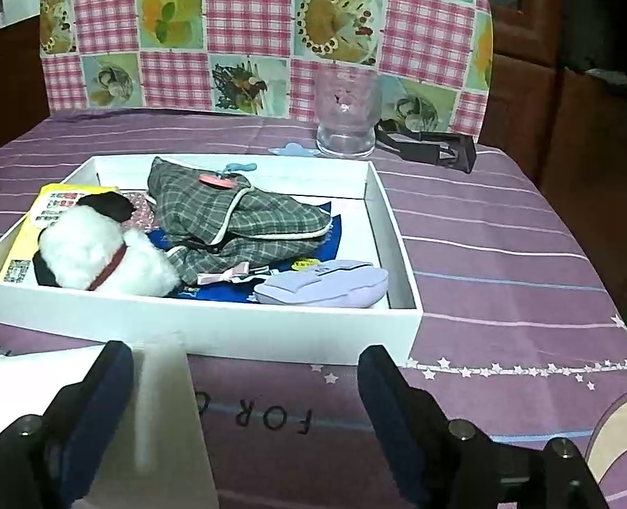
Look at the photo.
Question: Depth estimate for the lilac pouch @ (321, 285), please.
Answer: 19.3 cm

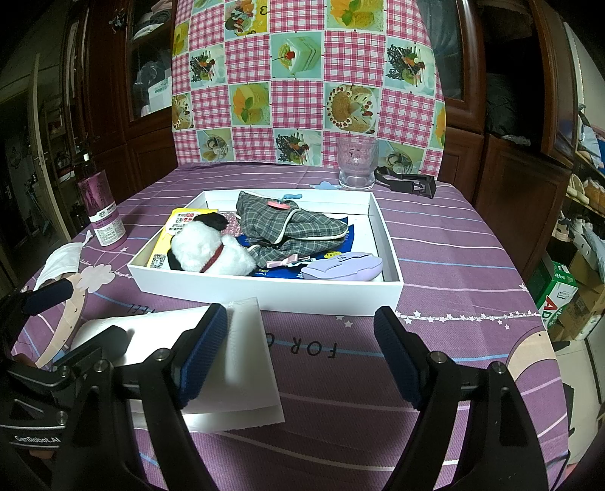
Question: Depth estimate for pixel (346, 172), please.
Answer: 42.3 cm

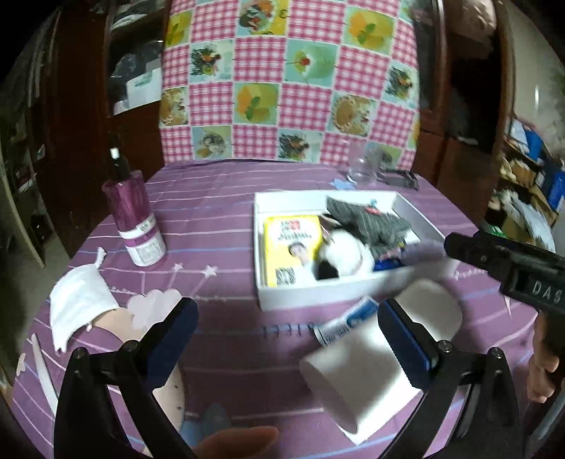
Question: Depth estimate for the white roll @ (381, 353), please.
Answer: 12.0 cm

